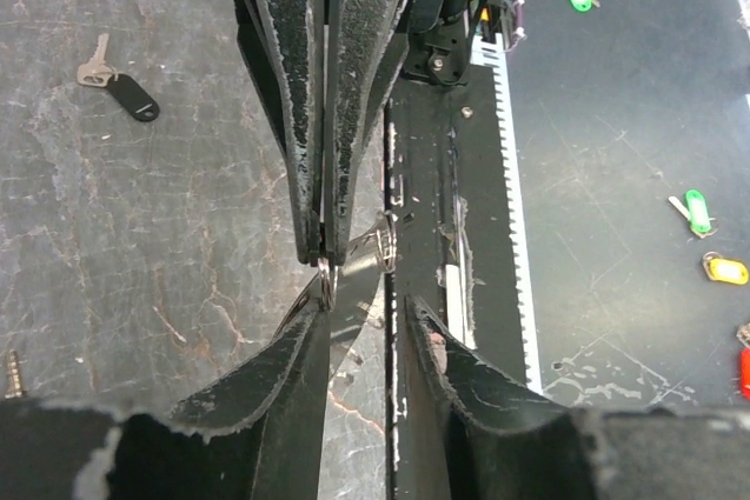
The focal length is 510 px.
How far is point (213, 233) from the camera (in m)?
0.386
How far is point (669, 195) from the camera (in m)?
0.527
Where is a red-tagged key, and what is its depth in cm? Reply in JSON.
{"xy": [749, 358], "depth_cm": 47.8}
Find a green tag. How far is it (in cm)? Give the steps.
Pixel: (701, 224)
Endpoints: (692, 189), (702, 233)
Size in the image = √((702 − 692)² + (233 − 189)²) = 45 px
Physical size ≈ 4.8 cm
Depth = focal length × physical size ÷ size in the image = 510 × 4.8 ÷ 45 = 54.4 cm
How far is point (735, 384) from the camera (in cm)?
46.9
